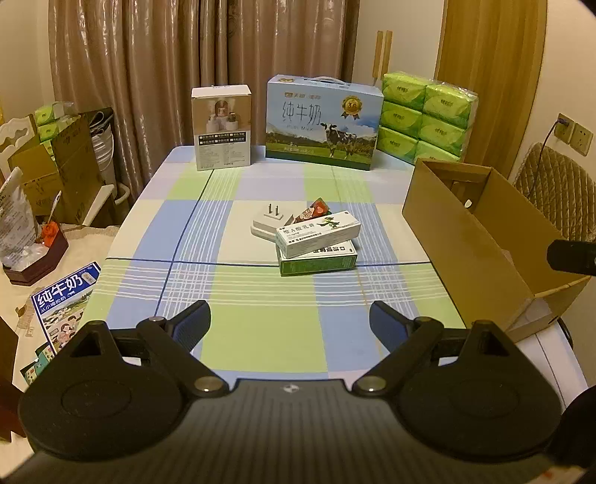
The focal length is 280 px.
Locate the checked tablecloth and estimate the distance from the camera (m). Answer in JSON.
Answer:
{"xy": [260, 324], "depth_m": 0.337}

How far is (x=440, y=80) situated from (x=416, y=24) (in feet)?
0.80

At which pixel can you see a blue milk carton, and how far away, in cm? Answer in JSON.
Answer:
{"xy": [322, 123], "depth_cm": 61.7}

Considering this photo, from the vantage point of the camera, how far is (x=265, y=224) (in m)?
0.45

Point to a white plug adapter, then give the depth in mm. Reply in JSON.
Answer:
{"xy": [268, 221], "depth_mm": 456}

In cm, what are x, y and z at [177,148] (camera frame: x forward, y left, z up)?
(72.0, 32.4, 25.3)

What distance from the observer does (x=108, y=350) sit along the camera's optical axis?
0.213ft

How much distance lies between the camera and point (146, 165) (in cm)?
149.0

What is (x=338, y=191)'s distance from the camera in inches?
23.28

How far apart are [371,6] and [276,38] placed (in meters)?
0.50

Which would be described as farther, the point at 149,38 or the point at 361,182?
the point at 149,38

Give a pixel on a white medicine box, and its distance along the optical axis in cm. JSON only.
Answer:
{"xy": [319, 234], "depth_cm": 39.1}

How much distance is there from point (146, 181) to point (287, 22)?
4.066 feet

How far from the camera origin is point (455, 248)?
365 mm

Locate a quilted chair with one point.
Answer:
(559, 194)

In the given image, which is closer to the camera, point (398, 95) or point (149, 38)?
point (398, 95)

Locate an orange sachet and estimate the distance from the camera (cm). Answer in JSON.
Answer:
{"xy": [317, 208], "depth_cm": 47.9}

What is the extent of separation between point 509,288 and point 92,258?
1.02m

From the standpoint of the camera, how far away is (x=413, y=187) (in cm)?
48.8

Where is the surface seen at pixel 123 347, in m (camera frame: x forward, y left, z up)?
(0.079, 0.058, -0.038)

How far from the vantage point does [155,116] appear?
1.34m

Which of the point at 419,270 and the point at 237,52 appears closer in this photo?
the point at 419,270

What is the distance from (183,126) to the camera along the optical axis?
4.585ft
